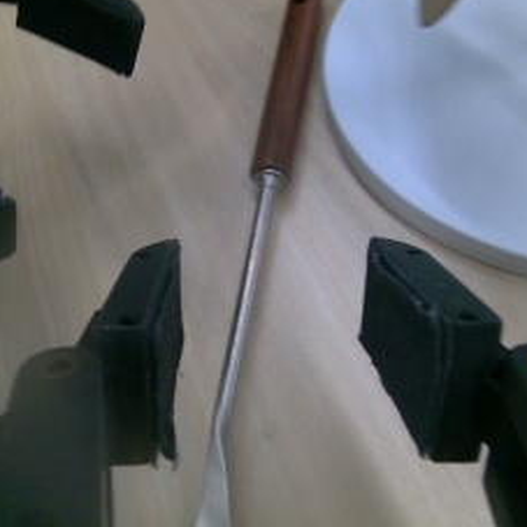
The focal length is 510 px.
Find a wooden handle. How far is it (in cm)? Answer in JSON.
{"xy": [302, 15], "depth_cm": 24.1}
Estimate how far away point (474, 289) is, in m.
0.18
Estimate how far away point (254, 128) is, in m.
0.23
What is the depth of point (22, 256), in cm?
22.8
